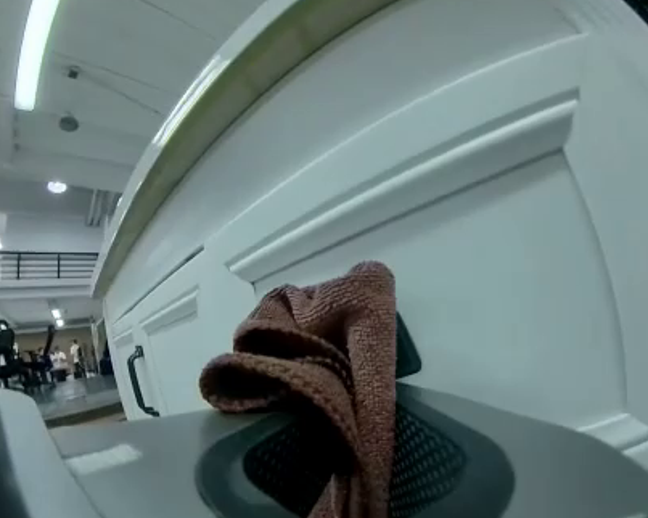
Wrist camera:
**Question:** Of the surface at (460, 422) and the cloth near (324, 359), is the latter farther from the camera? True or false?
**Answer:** true

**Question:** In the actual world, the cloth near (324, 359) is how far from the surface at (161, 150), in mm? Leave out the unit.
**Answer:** 255

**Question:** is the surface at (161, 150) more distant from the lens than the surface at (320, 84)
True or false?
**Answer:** true

